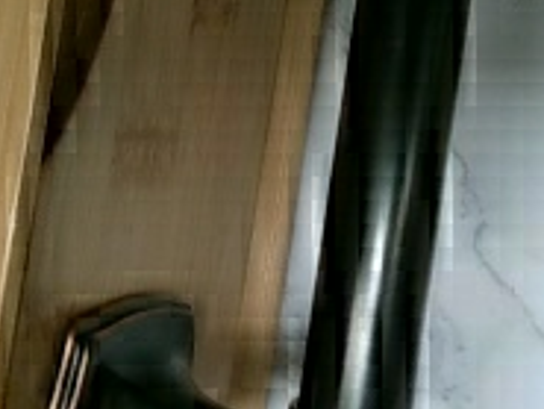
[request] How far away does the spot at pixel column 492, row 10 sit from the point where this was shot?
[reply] 22 cm
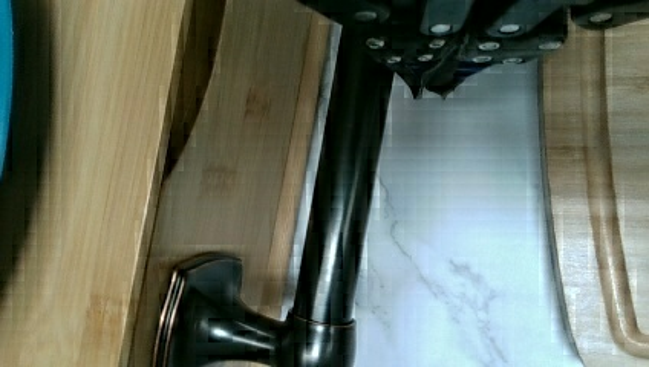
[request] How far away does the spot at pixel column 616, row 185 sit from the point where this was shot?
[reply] 20 cm
